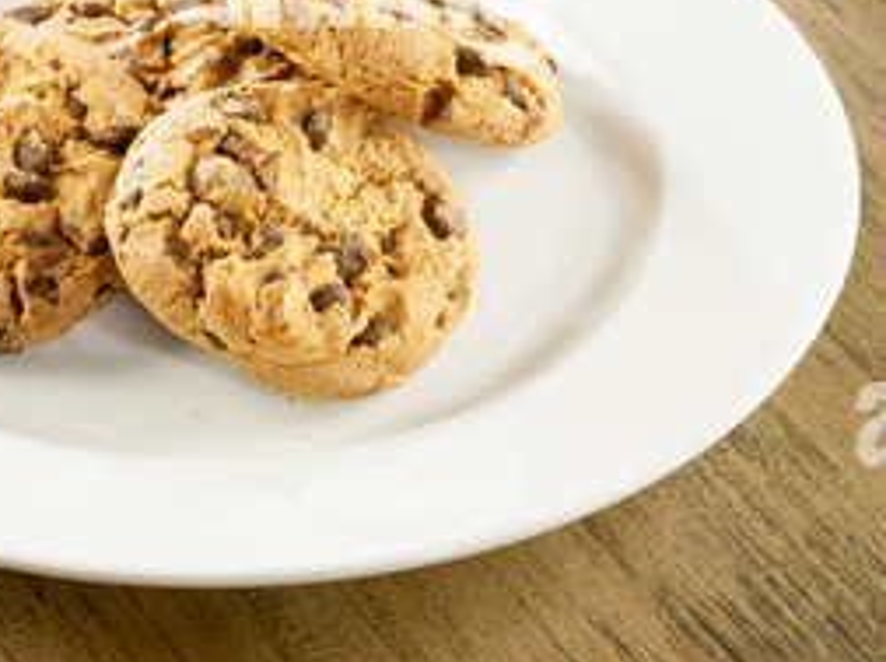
Find the distance between the spot at pixel [870, 40] and the camera. Report lengths in centimeters.
Answer: 62.1
How far away from the viewer does the chocolate chip cookie near [295, 236] sit in centimeters?
Answer: 52.2
Distance of the spot at pixel [362, 460] from the lens in centimeters?
Answer: 49.7
